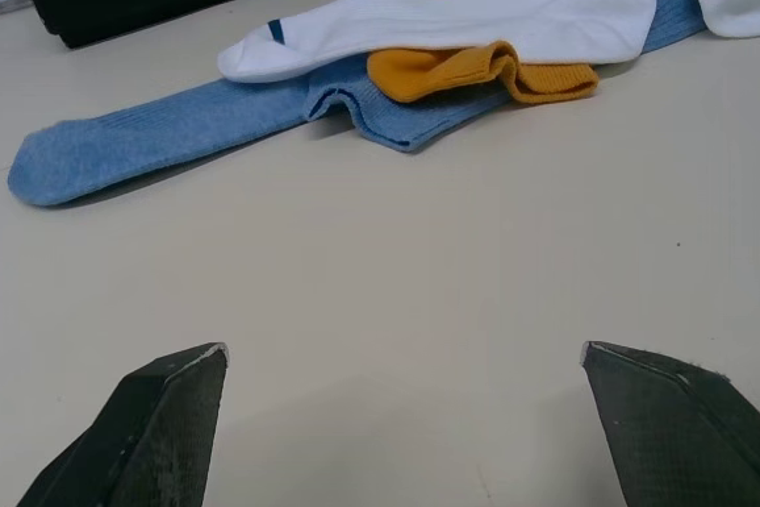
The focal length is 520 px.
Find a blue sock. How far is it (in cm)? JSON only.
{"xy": [72, 158], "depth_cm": 24.0}
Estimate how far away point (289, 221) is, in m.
0.19
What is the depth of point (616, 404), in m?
0.09
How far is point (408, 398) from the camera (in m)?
0.13
